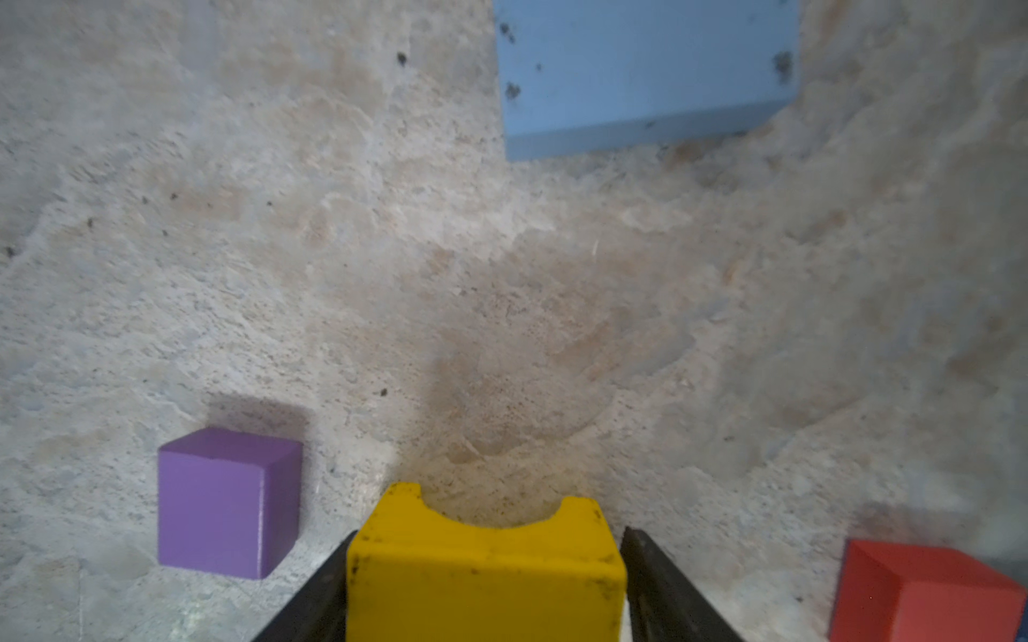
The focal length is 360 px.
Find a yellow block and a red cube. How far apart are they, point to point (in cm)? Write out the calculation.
Yellow block: pixel (444, 580), depth ≈ 7.2 cm
Red cube: pixel (915, 594), depth ≈ 8.5 cm
Offset in the image plane ≈ 11.1 cm
Depth offset = 8.5 - 7.2 = 1.3 cm
Distance = sqrt(offset in the image plane^2 + depth offset^2) = sqrt(11.1^2 + 1.3^2) = 11.2 cm
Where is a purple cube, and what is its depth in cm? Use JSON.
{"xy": [226, 475], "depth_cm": 8.9}
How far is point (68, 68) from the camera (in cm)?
9.4
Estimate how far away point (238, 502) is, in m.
0.089
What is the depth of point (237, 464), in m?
0.088
